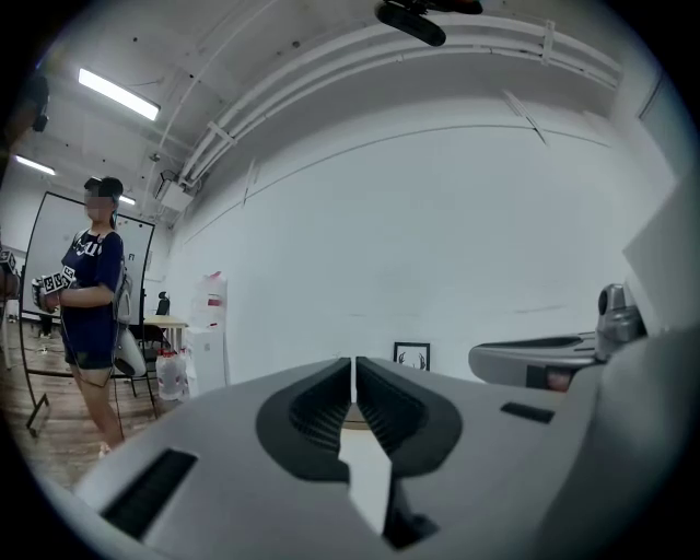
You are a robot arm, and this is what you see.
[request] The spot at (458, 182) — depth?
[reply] about 0.684 meters
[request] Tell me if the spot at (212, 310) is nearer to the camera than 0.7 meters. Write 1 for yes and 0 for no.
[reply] 0
